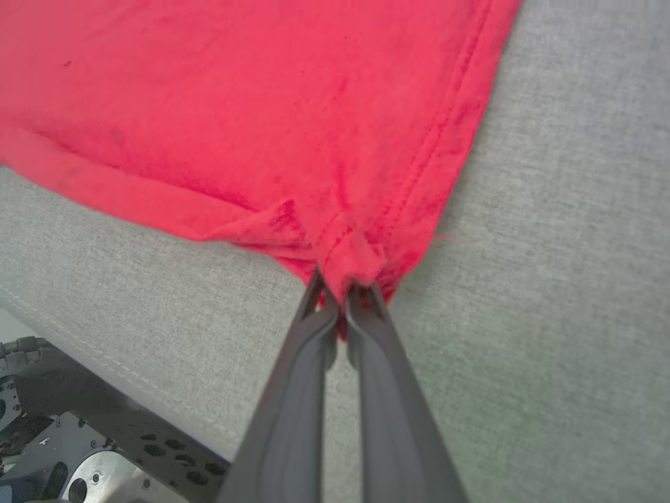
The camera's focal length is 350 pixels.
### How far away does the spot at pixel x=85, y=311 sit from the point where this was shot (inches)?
7 in

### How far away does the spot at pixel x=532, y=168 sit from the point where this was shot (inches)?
5 in

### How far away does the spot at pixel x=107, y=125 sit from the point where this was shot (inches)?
7 in

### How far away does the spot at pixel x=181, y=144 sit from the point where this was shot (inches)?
6 in

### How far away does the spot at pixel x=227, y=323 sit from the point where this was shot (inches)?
6 in

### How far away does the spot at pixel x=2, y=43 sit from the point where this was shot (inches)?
9 in

